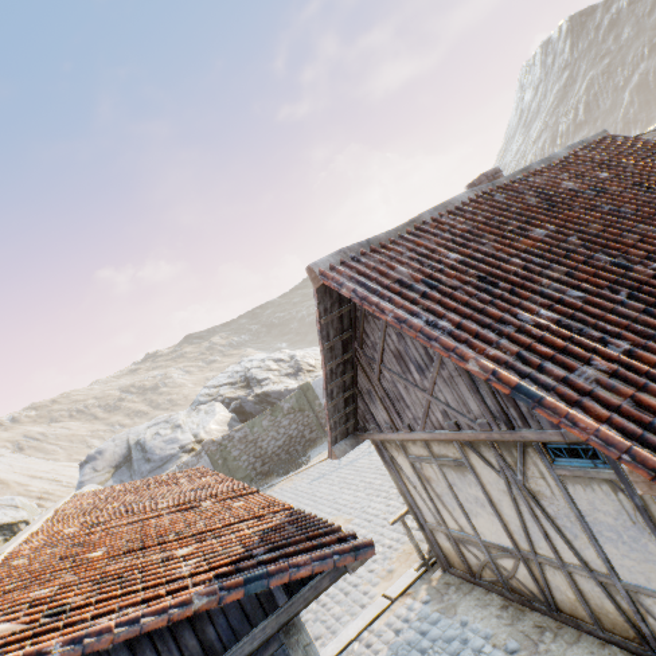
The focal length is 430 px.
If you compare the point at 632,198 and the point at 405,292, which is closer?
the point at 405,292

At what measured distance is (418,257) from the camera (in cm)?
597

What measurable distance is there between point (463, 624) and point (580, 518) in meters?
3.33

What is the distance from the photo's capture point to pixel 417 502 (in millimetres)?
8541

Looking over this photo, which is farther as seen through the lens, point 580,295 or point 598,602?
point 598,602

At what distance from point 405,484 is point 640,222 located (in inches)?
227

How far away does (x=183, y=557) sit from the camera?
4.98 m

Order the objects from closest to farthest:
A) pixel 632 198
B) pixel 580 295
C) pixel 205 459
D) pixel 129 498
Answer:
pixel 580 295
pixel 632 198
pixel 129 498
pixel 205 459

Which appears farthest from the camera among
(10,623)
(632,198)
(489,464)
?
(632,198)

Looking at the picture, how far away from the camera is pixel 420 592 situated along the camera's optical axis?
28.3ft

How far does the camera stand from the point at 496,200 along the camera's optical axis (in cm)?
719

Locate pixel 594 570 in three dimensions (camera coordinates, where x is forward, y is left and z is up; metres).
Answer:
(5.66, -3.17, -2.90)

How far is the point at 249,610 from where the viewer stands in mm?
3979

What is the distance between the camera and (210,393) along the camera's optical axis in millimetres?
33033

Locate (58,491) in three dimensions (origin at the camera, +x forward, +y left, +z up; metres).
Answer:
(38.02, 24.84, -14.98)

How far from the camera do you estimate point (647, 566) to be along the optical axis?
502cm

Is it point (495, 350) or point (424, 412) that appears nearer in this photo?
point (495, 350)

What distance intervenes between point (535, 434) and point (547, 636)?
355 cm

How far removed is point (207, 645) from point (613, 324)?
4.91 metres

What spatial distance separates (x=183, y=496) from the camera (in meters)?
9.11

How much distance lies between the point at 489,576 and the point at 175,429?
69.9 ft

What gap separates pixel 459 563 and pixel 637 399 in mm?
5775

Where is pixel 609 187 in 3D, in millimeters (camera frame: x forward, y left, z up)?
(7289, -4483, 2277)
